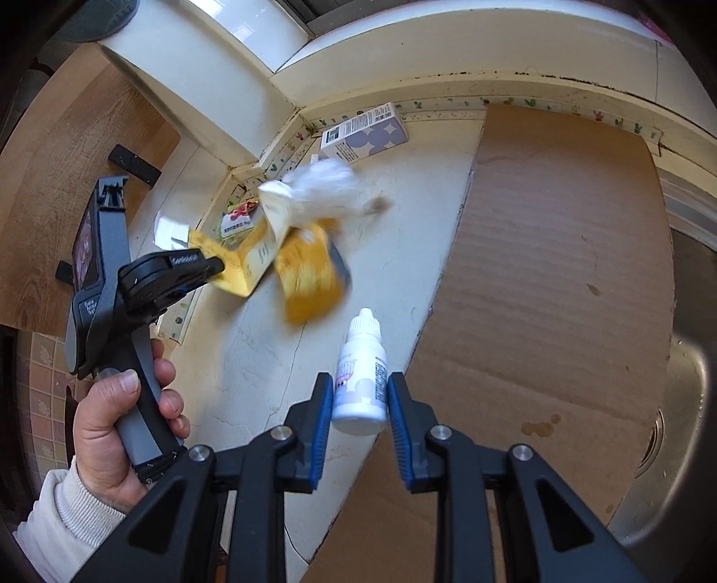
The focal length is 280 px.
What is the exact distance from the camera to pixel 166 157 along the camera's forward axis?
251 mm

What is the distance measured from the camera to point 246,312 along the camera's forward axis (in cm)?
27.7

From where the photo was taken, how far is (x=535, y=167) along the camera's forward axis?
0.155 metres

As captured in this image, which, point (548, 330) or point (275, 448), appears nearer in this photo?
point (275, 448)

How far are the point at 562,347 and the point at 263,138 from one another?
39.0 centimetres

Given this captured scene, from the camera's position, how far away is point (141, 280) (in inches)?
4.99

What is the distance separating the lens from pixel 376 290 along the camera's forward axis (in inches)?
7.98

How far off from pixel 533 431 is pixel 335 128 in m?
0.317

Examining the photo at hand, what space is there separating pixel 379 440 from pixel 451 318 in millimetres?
88

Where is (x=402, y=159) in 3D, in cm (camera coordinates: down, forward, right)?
(-14.1, 23.4, 4.2)

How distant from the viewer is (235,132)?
26.9 centimetres

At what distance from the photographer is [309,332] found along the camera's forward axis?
223 mm

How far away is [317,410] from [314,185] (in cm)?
19.6

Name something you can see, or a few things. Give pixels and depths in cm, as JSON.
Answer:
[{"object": "white dropper bottle", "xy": [361, 381], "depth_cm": 10.6}]

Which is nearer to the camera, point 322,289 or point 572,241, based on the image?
point 572,241

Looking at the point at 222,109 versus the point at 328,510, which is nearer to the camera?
the point at 328,510

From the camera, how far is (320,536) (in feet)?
0.513

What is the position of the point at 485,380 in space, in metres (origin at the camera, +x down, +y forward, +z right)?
(0.041, 0.138, 0.070)
